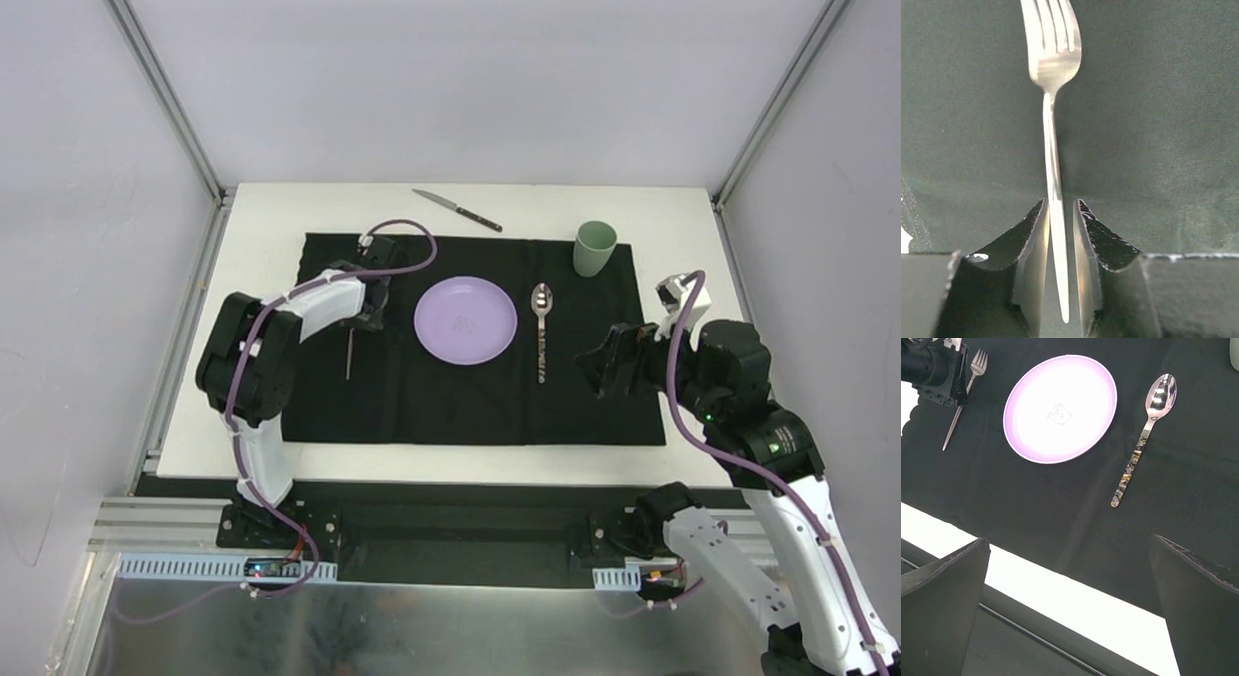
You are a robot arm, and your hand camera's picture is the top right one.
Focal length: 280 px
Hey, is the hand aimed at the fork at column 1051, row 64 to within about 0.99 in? no
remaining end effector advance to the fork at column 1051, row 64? Around 3.6 cm to go.
